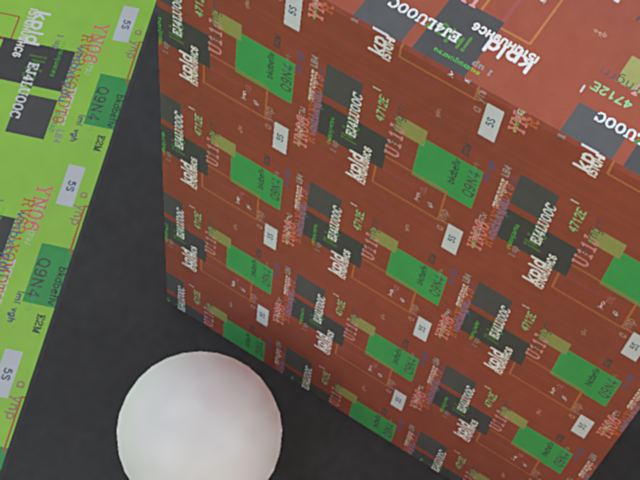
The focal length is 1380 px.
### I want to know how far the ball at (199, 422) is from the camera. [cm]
45.1 centimeters

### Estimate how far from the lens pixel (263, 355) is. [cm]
52.0 centimeters

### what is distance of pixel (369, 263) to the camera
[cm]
41.9 centimeters

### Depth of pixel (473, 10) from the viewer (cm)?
33.6 centimeters

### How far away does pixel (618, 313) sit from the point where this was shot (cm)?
36.2 centimeters

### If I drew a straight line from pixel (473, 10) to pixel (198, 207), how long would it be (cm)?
15.0 centimeters

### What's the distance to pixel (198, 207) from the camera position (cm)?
45.7 centimeters

